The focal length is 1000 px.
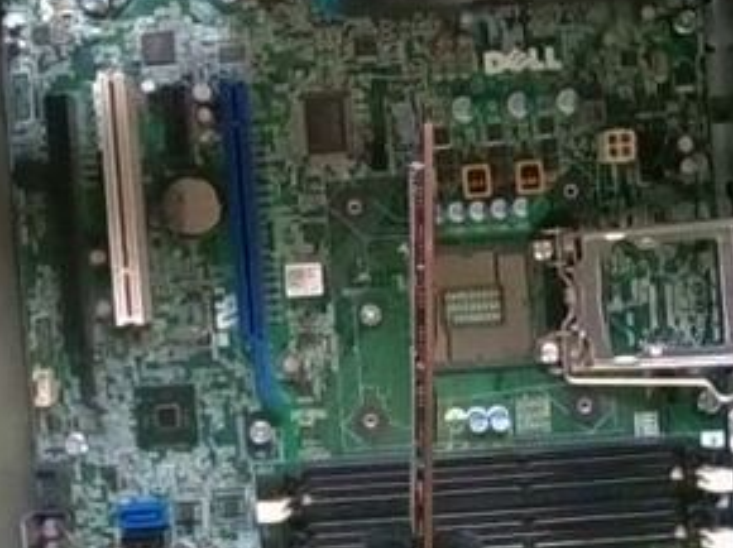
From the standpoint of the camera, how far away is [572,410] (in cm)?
35.1

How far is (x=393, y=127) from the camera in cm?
34.6

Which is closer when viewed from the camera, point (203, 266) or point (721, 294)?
point (721, 294)

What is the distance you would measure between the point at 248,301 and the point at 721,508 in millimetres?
174

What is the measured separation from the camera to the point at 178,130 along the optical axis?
13.57 inches

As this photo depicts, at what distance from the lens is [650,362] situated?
0.330 meters

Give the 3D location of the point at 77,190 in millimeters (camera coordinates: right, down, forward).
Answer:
(-100, -29, 345)

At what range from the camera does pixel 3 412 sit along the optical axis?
33.7 centimetres

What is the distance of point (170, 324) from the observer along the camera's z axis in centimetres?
35.2

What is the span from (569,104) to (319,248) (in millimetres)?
98

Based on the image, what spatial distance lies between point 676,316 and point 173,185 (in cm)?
18.0

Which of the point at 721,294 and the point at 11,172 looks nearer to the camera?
the point at 721,294

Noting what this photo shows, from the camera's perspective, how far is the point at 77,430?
1.160 ft

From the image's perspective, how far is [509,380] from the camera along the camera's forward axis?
35.0 centimetres

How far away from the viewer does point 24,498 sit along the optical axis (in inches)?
13.66

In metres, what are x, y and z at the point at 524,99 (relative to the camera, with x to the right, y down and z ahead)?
(0.053, -0.059, 0.337)

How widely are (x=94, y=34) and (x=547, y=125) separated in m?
0.161

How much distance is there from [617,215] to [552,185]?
0.082ft

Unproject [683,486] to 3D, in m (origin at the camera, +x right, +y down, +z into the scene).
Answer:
(0.109, 0.073, 0.347)
